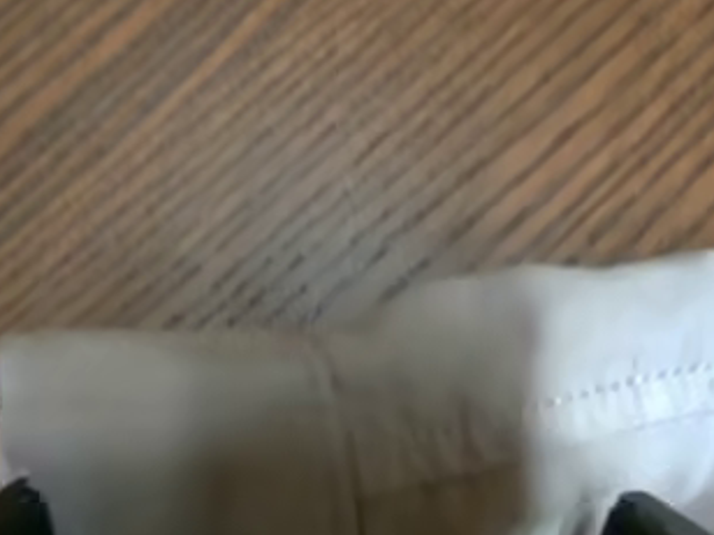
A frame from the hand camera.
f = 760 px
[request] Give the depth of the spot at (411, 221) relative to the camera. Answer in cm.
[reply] 13.1 centimetres
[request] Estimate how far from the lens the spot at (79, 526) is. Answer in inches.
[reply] 4.3 inches
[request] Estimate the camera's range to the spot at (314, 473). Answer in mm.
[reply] 110 millimetres
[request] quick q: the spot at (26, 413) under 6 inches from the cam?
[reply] yes
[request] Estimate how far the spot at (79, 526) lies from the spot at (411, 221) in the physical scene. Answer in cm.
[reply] 7.1 centimetres
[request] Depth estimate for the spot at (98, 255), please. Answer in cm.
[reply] 12.8 centimetres
